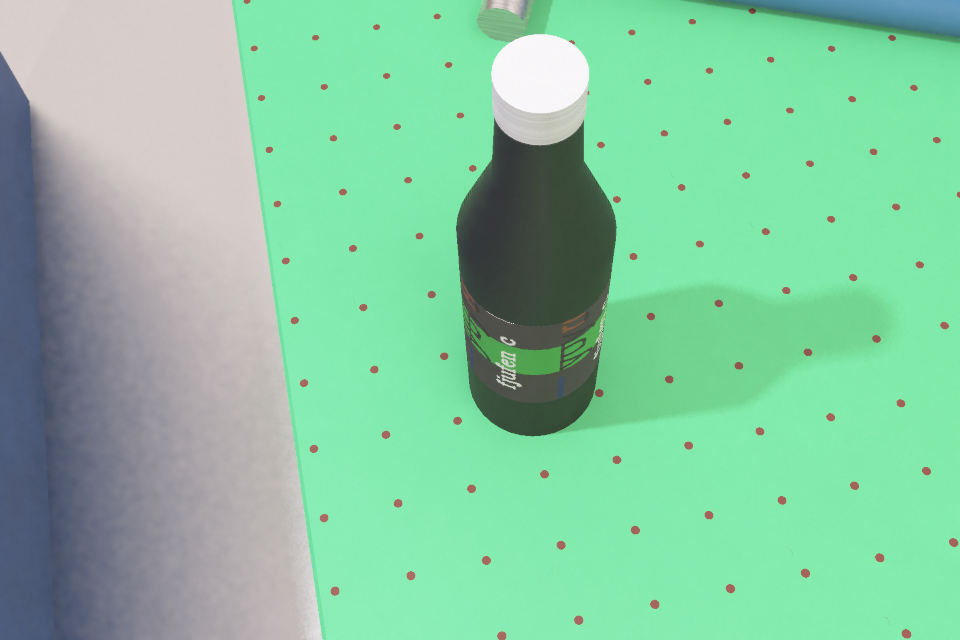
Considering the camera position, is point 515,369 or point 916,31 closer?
point 515,369

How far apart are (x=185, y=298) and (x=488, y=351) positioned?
34.23 inches

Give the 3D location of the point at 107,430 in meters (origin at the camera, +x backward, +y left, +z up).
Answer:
(-1.259, 0.373, -0.111)

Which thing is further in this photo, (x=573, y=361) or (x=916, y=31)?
(x=916, y=31)

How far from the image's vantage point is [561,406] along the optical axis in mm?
555

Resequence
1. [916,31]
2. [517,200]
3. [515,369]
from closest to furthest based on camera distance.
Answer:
1. [517,200]
2. [515,369]
3. [916,31]

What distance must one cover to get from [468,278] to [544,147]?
0.290 ft

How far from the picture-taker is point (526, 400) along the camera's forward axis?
54.2 cm

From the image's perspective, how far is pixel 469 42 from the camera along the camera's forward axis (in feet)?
2.24

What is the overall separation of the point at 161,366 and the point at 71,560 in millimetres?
212

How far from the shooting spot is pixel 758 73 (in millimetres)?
668

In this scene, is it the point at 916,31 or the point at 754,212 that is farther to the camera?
the point at 916,31

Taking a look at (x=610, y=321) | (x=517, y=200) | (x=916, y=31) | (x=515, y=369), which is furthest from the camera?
(x=916, y=31)

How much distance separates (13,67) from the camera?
146.5 cm

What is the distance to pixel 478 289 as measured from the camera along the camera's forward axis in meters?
0.47

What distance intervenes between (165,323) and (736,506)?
873 mm

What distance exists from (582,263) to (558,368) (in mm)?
76

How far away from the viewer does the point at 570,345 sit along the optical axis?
1.639 ft

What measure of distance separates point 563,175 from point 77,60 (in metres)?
1.19

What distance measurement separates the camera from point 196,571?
3.912 feet

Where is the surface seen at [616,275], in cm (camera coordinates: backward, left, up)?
(-61.6, -6.7, 2.2)

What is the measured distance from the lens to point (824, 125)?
65.2 centimetres

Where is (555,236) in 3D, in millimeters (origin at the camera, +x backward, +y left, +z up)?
(-437, -26, 29)
